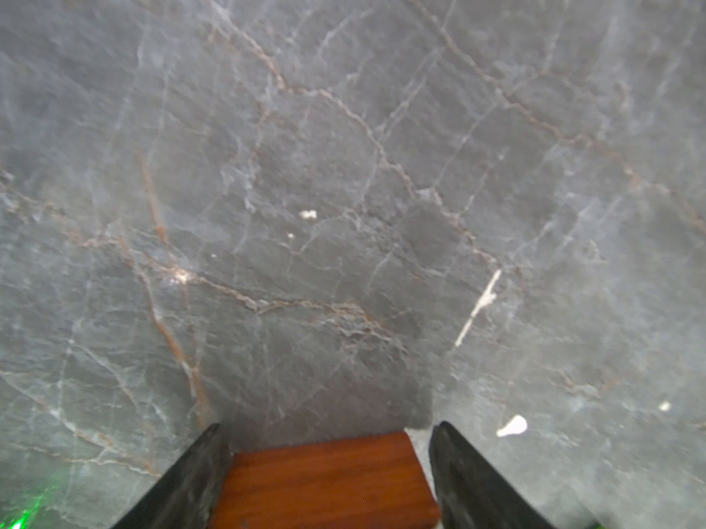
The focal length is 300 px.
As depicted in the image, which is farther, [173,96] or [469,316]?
[469,316]

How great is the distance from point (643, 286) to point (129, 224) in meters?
0.157

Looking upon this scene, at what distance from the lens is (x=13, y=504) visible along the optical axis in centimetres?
8.7

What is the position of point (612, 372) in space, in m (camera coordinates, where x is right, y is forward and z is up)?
(0.088, 0.109, -0.035)

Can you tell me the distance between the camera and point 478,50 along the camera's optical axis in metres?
0.082

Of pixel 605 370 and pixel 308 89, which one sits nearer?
pixel 308 89

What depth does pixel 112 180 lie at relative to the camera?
74 mm

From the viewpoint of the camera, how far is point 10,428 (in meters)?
0.082

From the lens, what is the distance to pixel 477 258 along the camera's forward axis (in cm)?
9.3

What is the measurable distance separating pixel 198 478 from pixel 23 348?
6.5cm

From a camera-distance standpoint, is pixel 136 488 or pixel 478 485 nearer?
pixel 478 485

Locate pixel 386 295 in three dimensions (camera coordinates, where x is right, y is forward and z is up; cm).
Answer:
(1.0, 9.1, -0.9)

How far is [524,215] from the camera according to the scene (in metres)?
0.093

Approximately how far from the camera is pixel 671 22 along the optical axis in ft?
0.290

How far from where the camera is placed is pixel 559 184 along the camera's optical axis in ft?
0.304

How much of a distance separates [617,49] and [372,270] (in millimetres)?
86

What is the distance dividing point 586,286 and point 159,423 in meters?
0.142

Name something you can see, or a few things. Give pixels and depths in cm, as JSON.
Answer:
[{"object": "brown wedge", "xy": [328, 482], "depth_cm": 8.1}]
